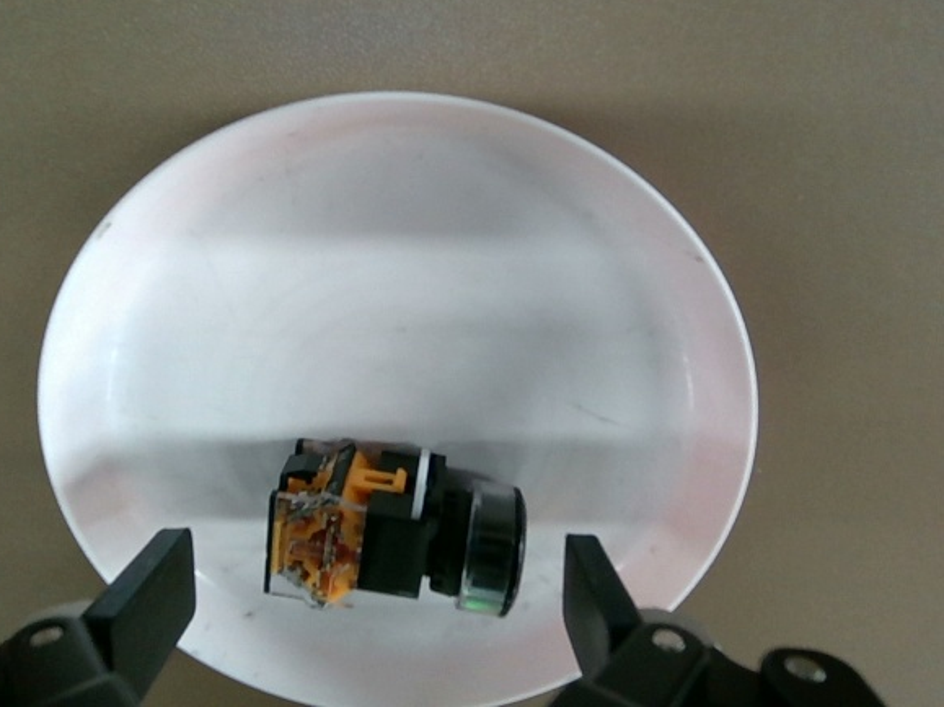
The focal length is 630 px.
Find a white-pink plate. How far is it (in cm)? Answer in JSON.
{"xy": [390, 251], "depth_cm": 16.4}
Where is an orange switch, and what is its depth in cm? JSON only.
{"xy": [390, 541], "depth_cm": 16.2}
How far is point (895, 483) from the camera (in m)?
0.19
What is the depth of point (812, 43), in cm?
14.7
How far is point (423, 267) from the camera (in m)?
0.17
